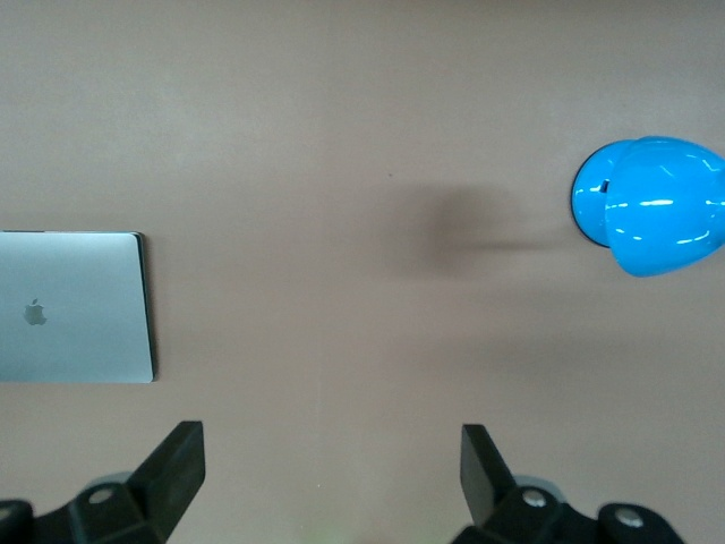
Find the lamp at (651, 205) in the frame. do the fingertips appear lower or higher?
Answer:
lower
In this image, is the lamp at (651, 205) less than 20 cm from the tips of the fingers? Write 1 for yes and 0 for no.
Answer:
0
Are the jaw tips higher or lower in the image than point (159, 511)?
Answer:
higher
